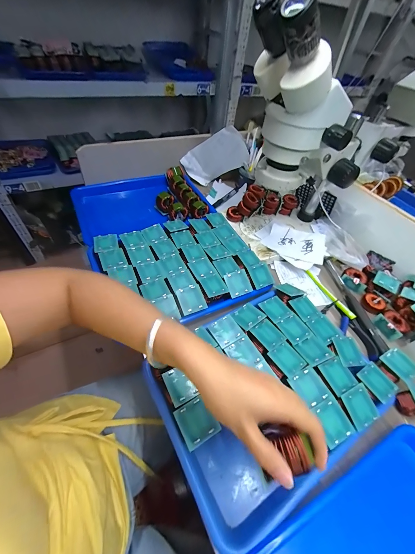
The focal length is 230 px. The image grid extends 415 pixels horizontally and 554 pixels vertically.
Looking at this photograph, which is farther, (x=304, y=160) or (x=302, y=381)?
(x=304, y=160)

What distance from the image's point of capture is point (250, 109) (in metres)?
1.345

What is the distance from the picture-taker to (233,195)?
28.59 inches

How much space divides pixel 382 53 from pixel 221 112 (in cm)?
131.5

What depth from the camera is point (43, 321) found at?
26.9 cm

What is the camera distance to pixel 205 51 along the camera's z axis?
131.0 centimetres

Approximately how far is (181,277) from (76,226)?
1323 millimetres

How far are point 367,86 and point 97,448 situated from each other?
8.340ft

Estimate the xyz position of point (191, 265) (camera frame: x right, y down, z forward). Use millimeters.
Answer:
(-32, -23, 458)

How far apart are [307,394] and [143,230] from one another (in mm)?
425

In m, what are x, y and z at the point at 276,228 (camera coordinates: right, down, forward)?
(0.176, -0.124, 0.590)

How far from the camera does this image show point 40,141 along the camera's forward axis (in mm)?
1290

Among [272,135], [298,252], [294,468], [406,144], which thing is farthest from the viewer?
[406,144]

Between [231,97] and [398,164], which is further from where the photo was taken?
[231,97]

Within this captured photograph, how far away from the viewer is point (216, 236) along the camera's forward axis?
20.73 inches

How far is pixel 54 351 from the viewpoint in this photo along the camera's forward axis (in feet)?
3.530

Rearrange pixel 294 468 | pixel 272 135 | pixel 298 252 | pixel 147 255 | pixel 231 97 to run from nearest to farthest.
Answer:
pixel 294 468 → pixel 272 135 → pixel 147 255 → pixel 298 252 → pixel 231 97

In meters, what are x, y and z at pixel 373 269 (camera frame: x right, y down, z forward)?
(0.383, -0.017, 0.530)

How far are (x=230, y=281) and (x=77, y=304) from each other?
259 mm

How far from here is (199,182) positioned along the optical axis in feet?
2.521

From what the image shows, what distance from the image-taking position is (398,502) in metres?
0.329

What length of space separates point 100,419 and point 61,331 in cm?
83.3

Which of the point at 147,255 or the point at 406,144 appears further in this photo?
the point at 406,144
